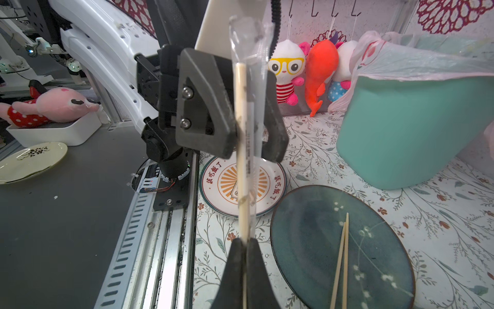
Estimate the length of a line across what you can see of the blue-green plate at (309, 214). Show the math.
Real span ~ 21.3 cm
Edge pixels: (272, 247), (403, 247)
Apparent span = 403 - 272 = 131 px
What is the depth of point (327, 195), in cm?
36.2
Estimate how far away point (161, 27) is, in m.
0.17
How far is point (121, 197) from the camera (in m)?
0.39
